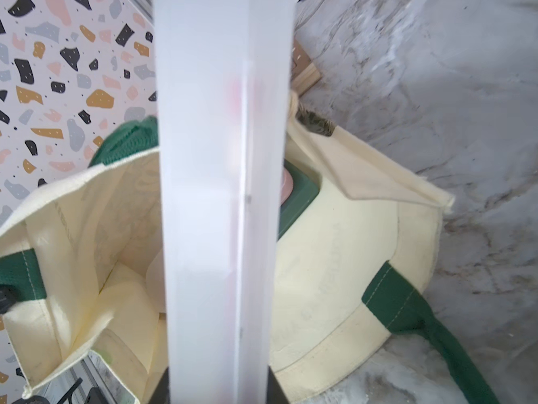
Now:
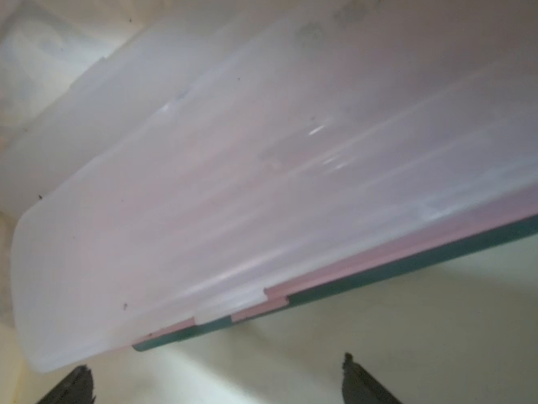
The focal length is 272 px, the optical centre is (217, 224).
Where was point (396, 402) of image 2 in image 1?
on the gripper
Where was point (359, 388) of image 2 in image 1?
on the gripper
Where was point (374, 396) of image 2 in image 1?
on the gripper
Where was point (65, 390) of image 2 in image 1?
on the gripper
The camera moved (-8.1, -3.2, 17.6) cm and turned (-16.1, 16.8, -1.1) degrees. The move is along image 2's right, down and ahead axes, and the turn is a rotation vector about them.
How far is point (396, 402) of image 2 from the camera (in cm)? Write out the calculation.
In image 1: it moves with the camera, so can't triangulate
Estimated depth ≈ 7.4 cm
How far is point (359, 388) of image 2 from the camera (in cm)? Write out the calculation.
In image 1: it moves with the camera, so can't triangulate
Estimated depth ≈ 8.5 cm
